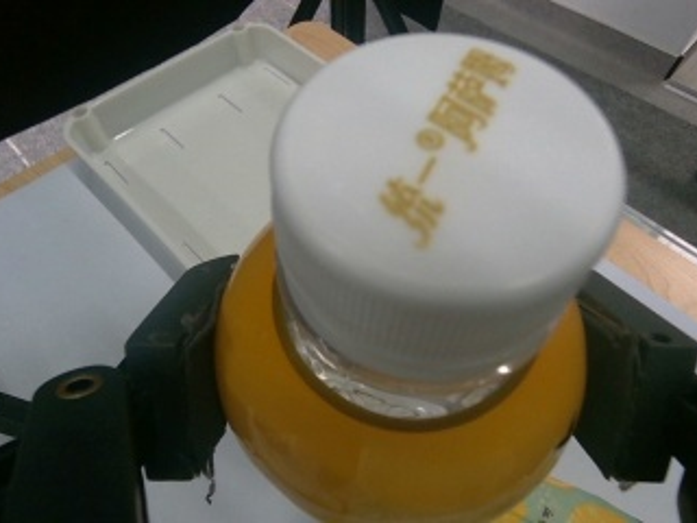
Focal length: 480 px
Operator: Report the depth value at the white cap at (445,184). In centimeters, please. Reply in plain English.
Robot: The white cap at (445,184) is at a depth of 4.7 cm.
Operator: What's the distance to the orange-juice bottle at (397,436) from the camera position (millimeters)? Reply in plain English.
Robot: The estimated depth of the orange-juice bottle at (397,436) from the camera is 65 mm.
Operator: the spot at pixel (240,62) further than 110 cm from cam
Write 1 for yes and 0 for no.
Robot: 0
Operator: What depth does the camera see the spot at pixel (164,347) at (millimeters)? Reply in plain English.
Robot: In this image, the depth of the spot at pixel (164,347) is roughly 67 mm.
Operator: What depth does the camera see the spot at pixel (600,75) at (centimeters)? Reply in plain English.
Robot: The distance between the lens and the spot at pixel (600,75) is 143.8 cm.
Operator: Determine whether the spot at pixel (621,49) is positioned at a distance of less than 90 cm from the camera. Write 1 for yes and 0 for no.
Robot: 0
